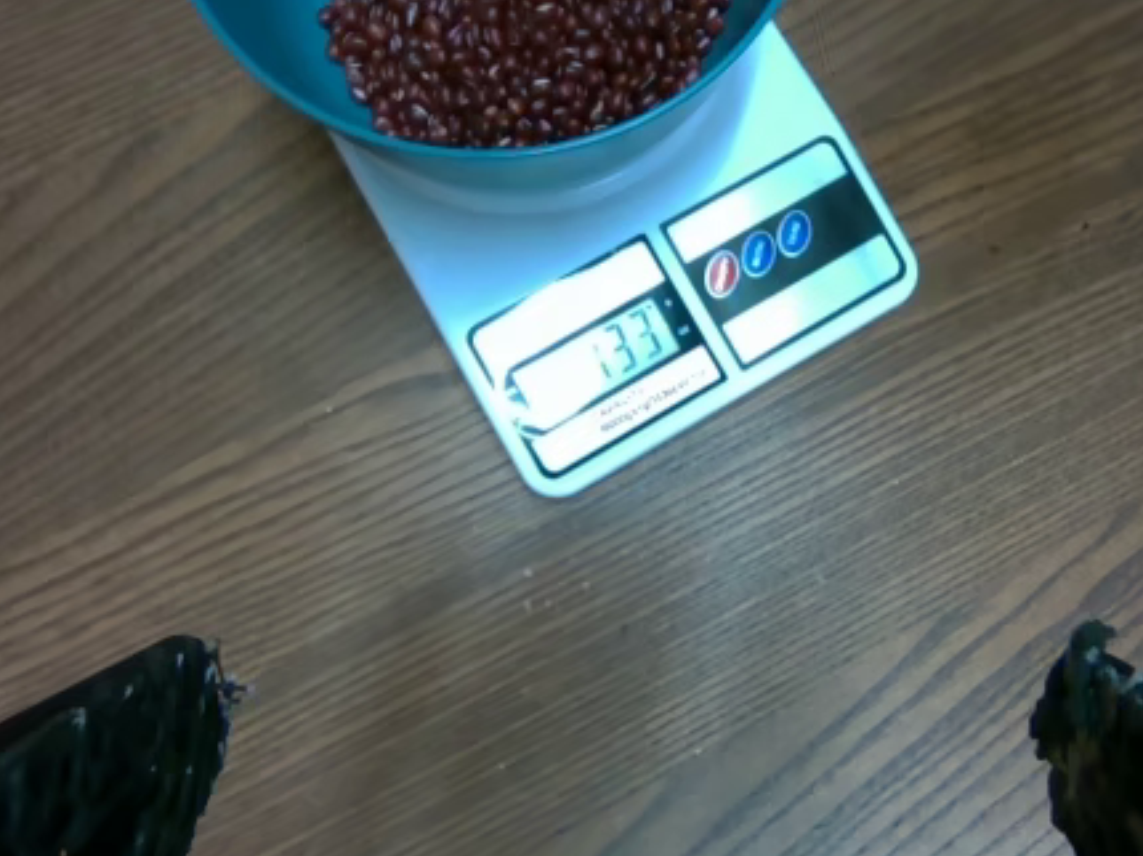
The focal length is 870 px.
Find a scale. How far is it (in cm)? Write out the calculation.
Position in the image: (628, 296)
Opposite edges: (439, 326), (828, 106)
Apparent size = √((828 - 439)² + (326 - 106)²) = 447 px
Physical size ≈ 15.2 cm
Distance from the camera = focal length × physical size / apparent size = 870 × 15.2 / 447 = 29.6 cm
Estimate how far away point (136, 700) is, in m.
0.08
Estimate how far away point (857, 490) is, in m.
0.30
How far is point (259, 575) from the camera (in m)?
0.29
